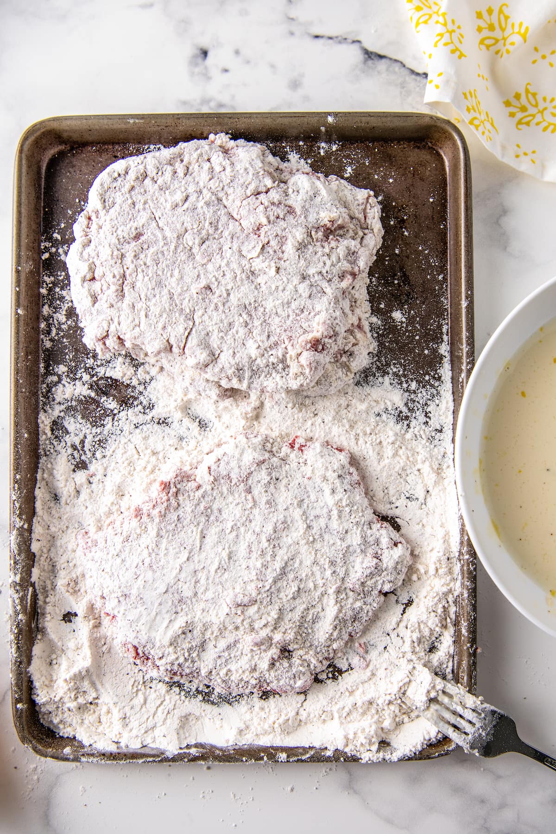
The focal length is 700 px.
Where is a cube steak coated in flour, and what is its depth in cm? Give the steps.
Position in the image: (227, 266)
Opposite edges: (74, 231), (367, 299)
Apparent size = √((367 - 74)² + (299 - 231)²) = 301 px
Actual size ≈ 15.5 cm
Depth = focal length · actual size / apparent size = 700 · 15.5 / 301 = 36.0 cm
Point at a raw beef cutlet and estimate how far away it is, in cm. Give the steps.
Position in the image: (246, 568)
Opposite edges: (96, 608), (388, 525)
Apparent size = √((388 - 96)² + (608 - 525)²) = 304 px
Actual size ≈ 15.7 cm
Depth = focal length · actual size / apparent size = 700 · 15.7 / 304 = 36.2 cm
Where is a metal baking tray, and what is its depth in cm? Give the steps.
Position in the image: (395, 273)
Opposite edges: (20, 738), (365, 112)
Apparent size = √((365 - 20)² + (738 - 112)²) = 715 px
Actual size ≈ 38.8 cm
Depth = focal length · actual size / apparent size = 700 · 38.8 / 715 = 38.0 cm
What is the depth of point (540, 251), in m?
0.404
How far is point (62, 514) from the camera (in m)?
0.380
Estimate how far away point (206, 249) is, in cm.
36.3
